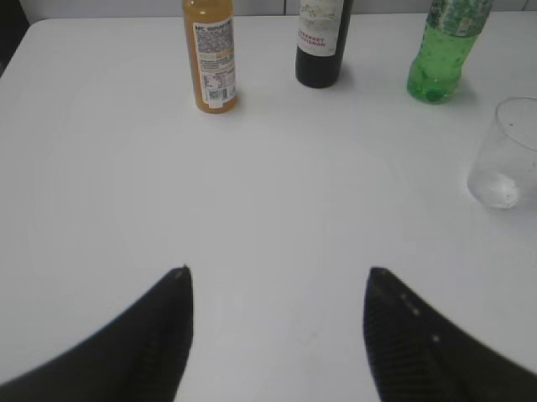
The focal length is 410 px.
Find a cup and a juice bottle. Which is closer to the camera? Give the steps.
Cup: pixel (505, 154), depth ≈ 38.0 cm
Juice bottle: pixel (211, 54), depth ≈ 44.3 cm
Compare the depths: 38.0 < 44.3
Closer: cup
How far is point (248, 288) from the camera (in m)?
0.36
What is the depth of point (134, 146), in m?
0.47
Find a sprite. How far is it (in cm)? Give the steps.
Position in the image: (440, 50)
Endpoints: (422, 38), (468, 54)
Apparent size = √((468 - 422)² + (54 - 38)²) = 49 px
Physical size ≈ 5.4 cm
Depth = focal length × physical size / apparent size = 410 × 5.4 / 49 = 45.2 cm
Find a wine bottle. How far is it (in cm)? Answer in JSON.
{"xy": [320, 43], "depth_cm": 48.9}
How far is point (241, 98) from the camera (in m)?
0.53
